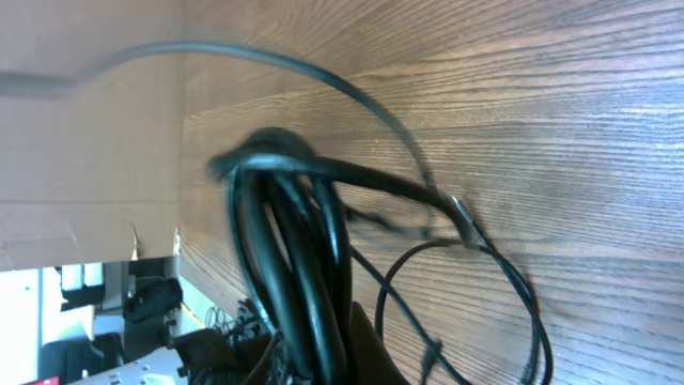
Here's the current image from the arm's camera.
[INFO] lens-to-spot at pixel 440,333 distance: 34.1 centimeters
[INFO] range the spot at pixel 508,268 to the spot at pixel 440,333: 9.8 centimeters
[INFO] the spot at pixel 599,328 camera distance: 24.6 centimeters
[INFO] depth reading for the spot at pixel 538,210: 27.7 centimeters
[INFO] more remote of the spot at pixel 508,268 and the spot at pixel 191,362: the spot at pixel 191,362
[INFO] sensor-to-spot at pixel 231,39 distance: 70.6 centimeters
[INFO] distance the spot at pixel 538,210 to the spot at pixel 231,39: 65.8 centimeters
